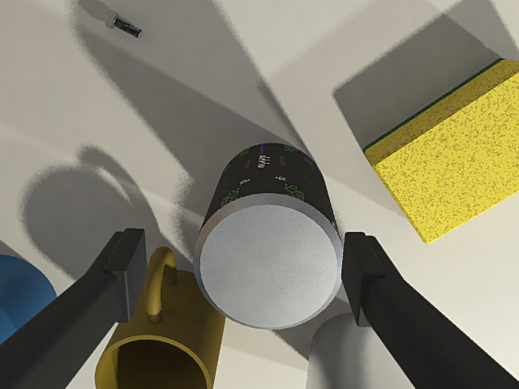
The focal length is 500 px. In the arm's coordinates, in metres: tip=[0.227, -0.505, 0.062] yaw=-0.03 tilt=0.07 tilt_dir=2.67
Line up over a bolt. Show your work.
Bolt: pixel (122, 24)
Spot straight below the gripper: (252, 198)
Gap right in the picture ≈ -0.087 m
Gap up in the picture ≈ 0.073 m
Picture right, in the arm's axes = (cos(yaw), sin(yaw)) = (cos(-0.03), sin(-0.03)) = (1.000, -0.030)
Picture up, in the arm's axes = (-sin(yaw), cos(yaw)) = (0.030, 1.000)
Move = gap right × picture right + gap up × picture up = -0.087 × (1.000, -0.030) + 0.073 × (0.030, 1.000) = (-0.085, 0.076) m
New position = tip + move = (0.227, -0.505) + (-0.085, 0.076) = (0.142, -0.429) m
Distance to move = √((-0.085)² + 0.076²) = 0.114 m
Lined up before moving (within 0.02 m)? 0.114 ≥ 0.02, so no
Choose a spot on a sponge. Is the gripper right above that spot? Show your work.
Sponge: pixel (472, 148)
Spot straight below the gripper: (252, 198)
Gap right in the picture ≈ 0.123 m
Gap up in the picture ≈ 0.010 m
Picture right, in the arm's axes = (cos(yaw), sin(yaw)) = (cos(-0.03), sin(-0.03)) = (1.000, -0.030)
Picture up, in the arm's axes = (-sin(yaw), cos(yaw)) = (0.030, 1.000)
Move = gap right × picture right + gap up × picture up = 0.123 × (1.000, -0.030) + 0.010 × (0.030, 1.000) = (0.123, 0.006) m
New position = tip + move = (0.227, -0.505) + (0.123, 0.006) = (0.350, -0.499) m
Distance to move = √(0.123² + 0.006²) = 0.123 m
Lined up (within 0.02 m)? 0.123 ≥ 0.02, so no
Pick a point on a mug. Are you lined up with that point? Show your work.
Mug: pixel (169, 325)
Spot straight below the gripper: (252, 198)
Gap right in the picture ≈ -0.050 m
Gap up in the picture ≈ -0.099 m
Picture right, in the arm's axes = (cos(yaw), sin(yaw)) = (cos(-0.03), sin(-0.03)) = (1.000, -0.030)
Picture up, in the arm's axes = (-sin(yaw), cos(yaw)) = (0.030, 1.000)
Move = gap right × picture right + gap up × picture up = -0.050 × (1.000, -0.030) + (-0.099) × (0.030, 1.000) = (-0.053, -0.098) m
New position = tip + move = (0.227, -0.505) + (-0.053, -0.098) = (0.174, -0.603) m
Distance to move = √((-0.053)² + (-0.098)²) = 0.111 m
Lined up (within 0.02 m)? 0.111 ≥ 0.02, so no
